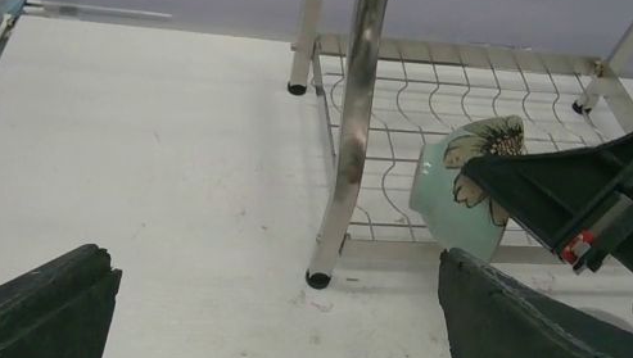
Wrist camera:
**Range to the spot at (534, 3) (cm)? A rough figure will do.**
76 cm

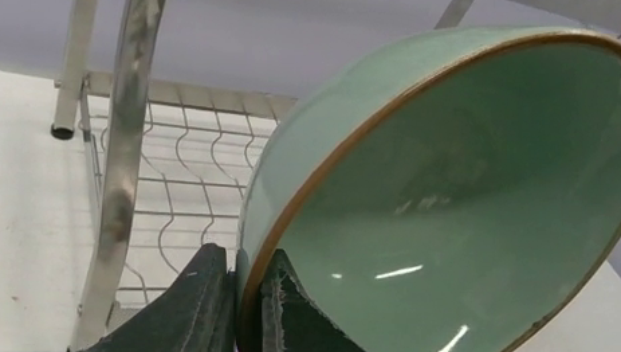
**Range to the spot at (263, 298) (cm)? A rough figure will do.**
11 cm

